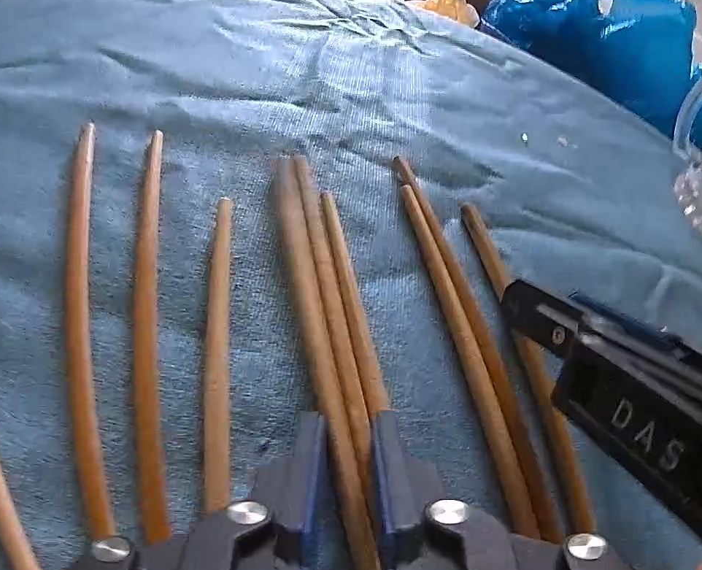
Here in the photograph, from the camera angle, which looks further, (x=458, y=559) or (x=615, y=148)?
(x=615, y=148)

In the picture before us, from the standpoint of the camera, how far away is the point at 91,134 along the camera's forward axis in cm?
15.5

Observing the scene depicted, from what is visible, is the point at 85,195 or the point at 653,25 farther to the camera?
the point at 653,25

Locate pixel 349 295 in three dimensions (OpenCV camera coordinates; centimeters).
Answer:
(-0.1, 0.3, 14.8)

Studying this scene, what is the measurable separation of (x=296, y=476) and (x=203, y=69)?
0.194 meters

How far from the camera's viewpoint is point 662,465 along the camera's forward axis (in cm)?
6.4

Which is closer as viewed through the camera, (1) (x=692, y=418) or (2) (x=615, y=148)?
(1) (x=692, y=418)

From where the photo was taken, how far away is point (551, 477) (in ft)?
0.450

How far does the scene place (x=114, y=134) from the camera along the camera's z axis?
0.161 metres

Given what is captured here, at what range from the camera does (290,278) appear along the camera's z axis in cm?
14.9

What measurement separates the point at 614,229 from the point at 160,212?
0.235 metres

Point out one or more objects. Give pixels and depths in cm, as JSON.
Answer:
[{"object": "blue terry towel", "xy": [244, 41], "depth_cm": 22.0}]

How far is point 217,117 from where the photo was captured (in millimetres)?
181

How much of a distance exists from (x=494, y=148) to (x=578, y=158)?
7.7 centimetres

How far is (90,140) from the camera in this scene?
15.4 centimetres

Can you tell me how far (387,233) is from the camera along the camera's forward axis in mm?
172

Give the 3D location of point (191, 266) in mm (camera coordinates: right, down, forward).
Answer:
(-52, -7, 141)

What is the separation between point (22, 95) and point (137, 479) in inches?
7.32
